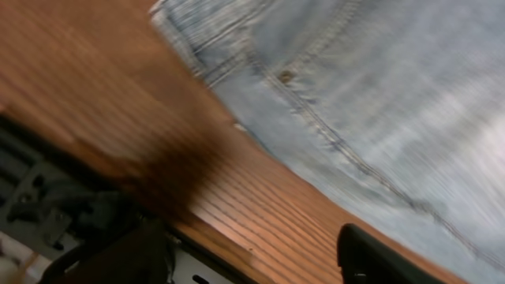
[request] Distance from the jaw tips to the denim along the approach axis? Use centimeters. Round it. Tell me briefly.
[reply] Something like 14 cm.
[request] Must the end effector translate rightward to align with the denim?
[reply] Yes
